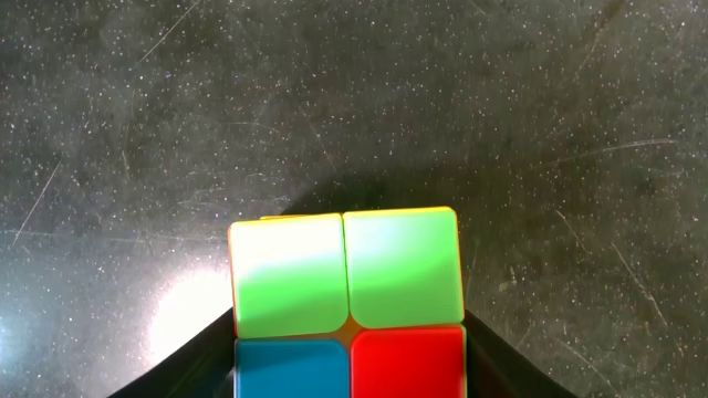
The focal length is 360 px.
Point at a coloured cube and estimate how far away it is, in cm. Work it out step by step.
Pixel: (406, 359)
Endpoints: (351, 362), (465, 362)
Apparent span = 465 - 351 = 114 px
Physical span ≈ 2.5 cm
Depth = focal length * physical span / apparent span = 360 * 2.5 / 114 = 7.9 cm
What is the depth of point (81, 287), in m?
0.128
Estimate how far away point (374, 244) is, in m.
0.081
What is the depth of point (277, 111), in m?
0.131
